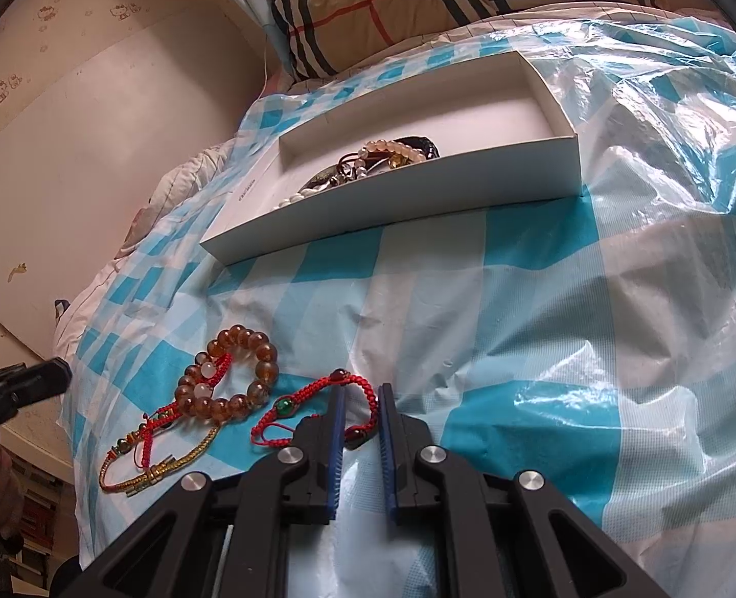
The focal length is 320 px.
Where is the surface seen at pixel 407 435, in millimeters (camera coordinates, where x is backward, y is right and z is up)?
(-86, 12, -40)

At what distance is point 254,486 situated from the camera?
0.06m

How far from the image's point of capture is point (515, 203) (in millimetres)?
140

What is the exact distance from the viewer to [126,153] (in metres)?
0.65

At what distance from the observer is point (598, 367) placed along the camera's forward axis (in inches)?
3.01

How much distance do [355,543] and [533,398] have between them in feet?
0.22

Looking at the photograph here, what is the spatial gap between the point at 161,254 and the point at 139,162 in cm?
59.7

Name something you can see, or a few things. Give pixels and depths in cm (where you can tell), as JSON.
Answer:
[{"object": "amber bead bracelet", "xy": [263, 370]}, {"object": "white box", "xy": [411, 202], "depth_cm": 16.3}, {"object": "wall", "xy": [79, 130]}, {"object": "red braided bracelet", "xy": [304, 393]}, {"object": "red-and-gold cord bracelet", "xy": [192, 450]}]

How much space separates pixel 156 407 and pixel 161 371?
0.03 m

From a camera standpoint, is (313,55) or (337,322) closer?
(337,322)

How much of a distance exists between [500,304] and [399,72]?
24.36 inches

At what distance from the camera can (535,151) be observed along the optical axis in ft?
0.38

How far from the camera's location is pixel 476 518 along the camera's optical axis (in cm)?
5.2

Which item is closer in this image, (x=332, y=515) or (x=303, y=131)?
(x=332, y=515)

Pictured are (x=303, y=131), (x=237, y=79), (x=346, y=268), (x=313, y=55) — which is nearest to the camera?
(x=346, y=268)

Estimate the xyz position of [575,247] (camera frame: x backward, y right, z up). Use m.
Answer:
(-0.106, 0.083, 0.022)

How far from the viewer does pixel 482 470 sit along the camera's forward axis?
0.07 meters

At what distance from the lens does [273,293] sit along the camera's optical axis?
0.19 meters
